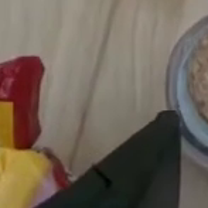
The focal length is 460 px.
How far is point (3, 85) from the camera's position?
0.123 metres

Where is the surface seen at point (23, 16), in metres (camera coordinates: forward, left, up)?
(0.176, 0.029, 0.033)

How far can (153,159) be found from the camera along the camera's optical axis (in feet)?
0.262

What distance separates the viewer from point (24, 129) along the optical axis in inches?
4.71

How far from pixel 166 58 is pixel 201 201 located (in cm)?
5.1

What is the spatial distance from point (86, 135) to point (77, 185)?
8.9cm

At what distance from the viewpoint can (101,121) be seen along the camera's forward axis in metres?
0.163

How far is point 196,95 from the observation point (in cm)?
10.9

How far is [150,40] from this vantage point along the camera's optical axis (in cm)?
16.6

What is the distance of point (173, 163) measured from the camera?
0.297ft

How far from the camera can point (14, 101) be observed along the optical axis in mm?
121

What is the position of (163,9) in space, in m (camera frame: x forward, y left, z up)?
(0.168, -0.022, 0.035)

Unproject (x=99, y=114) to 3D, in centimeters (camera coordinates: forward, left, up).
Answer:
(16.3, 0.1, -0.3)

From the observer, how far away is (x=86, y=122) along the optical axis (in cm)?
16.3
